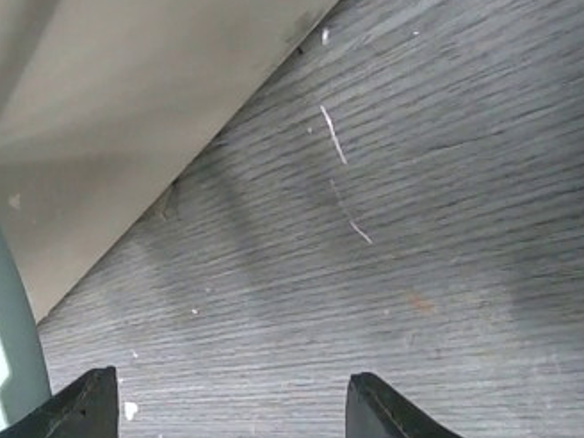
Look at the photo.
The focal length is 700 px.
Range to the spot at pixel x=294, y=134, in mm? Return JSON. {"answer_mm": 199}
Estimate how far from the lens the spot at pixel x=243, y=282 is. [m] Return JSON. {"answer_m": 0.222}
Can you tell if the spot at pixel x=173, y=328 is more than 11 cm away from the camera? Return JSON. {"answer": true}
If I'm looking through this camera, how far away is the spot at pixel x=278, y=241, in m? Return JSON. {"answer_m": 0.209}
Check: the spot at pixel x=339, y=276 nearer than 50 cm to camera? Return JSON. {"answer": true}
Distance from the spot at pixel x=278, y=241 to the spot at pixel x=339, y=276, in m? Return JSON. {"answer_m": 0.023}
